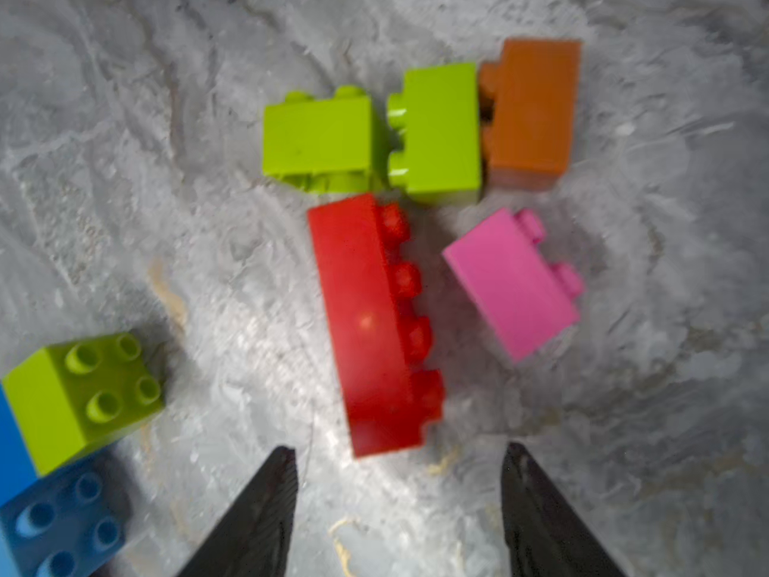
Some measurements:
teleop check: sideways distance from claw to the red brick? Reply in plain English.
I'd say 0.008 meters left.

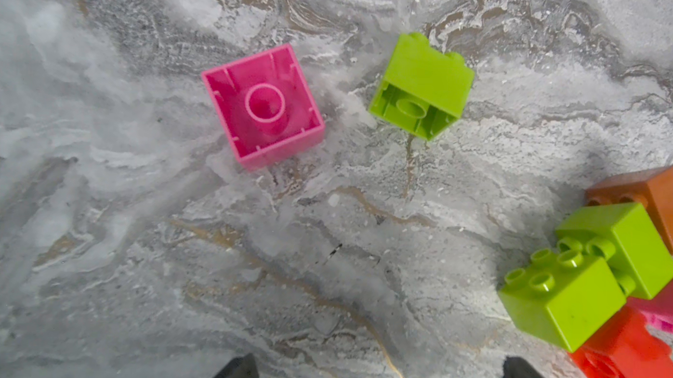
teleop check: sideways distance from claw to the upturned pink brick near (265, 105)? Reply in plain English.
I'd say 0.042 meters left.

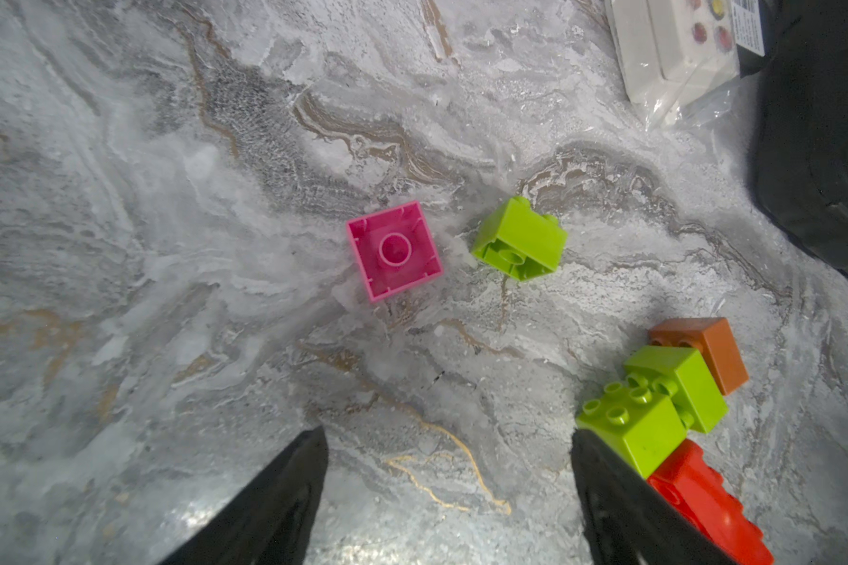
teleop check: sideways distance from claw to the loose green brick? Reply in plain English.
I'd say 0.031 meters right.

